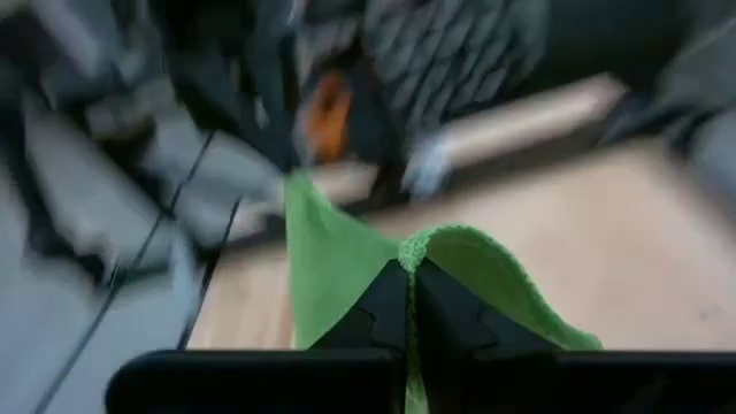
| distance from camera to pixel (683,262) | 15.2 inches |
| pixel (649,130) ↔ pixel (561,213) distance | 7.4 inches |
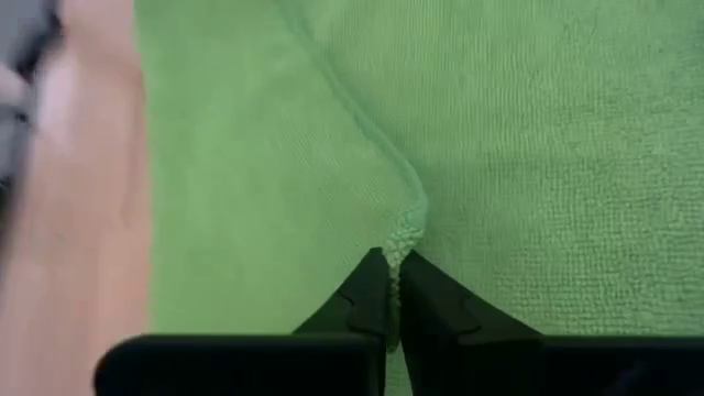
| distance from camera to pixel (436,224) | 5.1 inches |
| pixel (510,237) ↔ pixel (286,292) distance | 3.4 inches |
